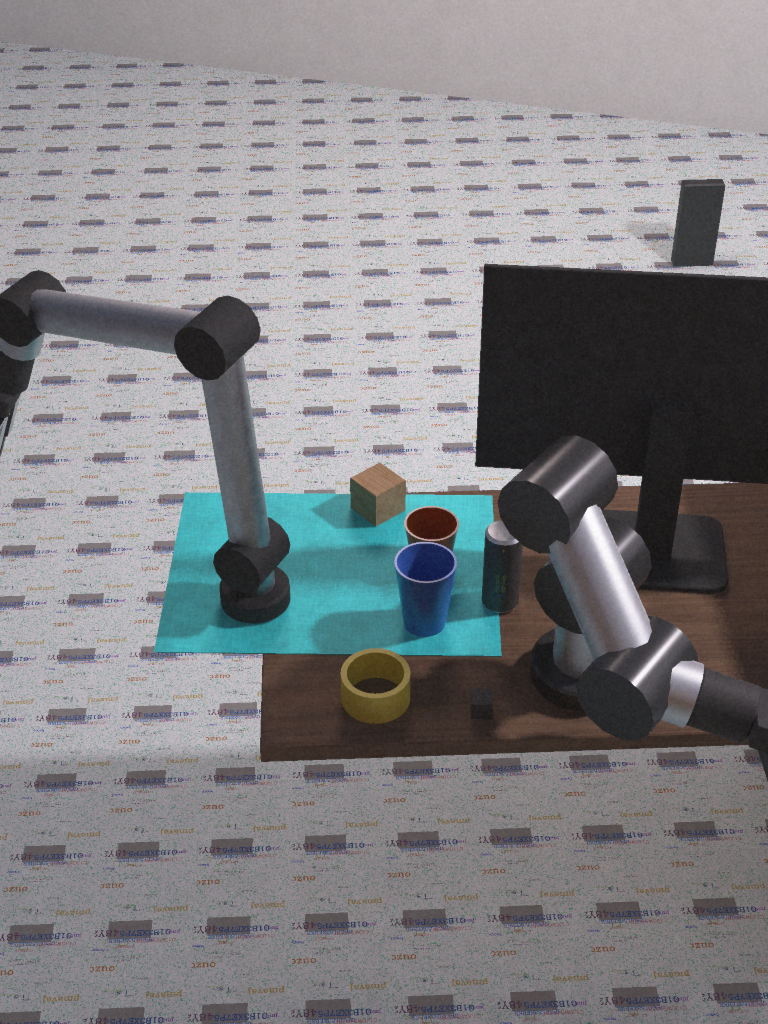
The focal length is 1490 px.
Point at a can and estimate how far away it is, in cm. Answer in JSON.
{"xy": [501, 569], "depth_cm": 206.5}
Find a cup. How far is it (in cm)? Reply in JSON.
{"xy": [425, 586], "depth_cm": 200.8}
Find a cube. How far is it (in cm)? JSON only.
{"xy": [378, 494], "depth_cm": 223.5}
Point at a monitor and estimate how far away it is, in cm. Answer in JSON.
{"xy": [632, 391], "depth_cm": 204.3}
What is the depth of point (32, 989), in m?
2.345
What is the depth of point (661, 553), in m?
2.185
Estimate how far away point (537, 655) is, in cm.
200.8
